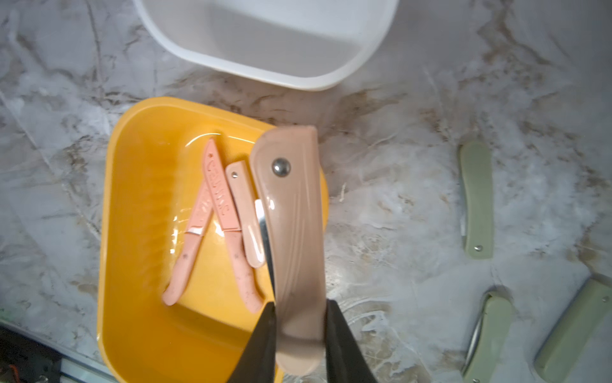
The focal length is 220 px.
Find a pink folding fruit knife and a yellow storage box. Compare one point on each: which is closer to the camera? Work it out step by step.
Pink folding fruit knife: at (290, 216), depth: about 7.4 cm
Yellow storage box: at (139, 232), depth: about 19.7 cm
Comparison: 7.4 < 19.7
Closer: pink folding fruit knife
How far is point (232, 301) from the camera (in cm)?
23.6
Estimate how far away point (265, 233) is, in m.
0.078
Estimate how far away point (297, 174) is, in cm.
7.0
